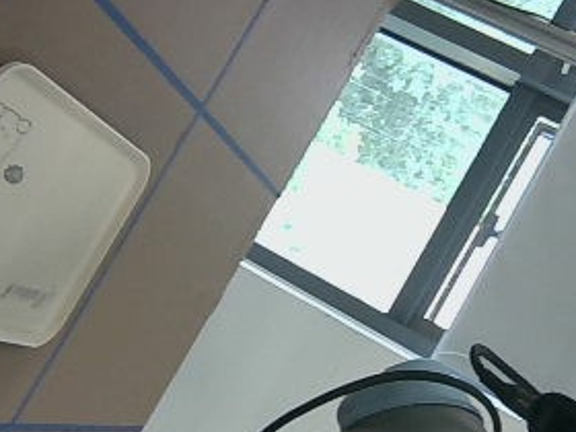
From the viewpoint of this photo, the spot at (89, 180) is 90.9cm away.
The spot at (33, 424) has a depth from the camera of 105.6cm.
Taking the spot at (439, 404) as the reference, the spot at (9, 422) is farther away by 42.0cm.
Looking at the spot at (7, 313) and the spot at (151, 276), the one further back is the spot at (151, 276).
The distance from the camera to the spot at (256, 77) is 113.3cm.
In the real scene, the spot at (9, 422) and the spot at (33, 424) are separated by 5.9cm, point to point.
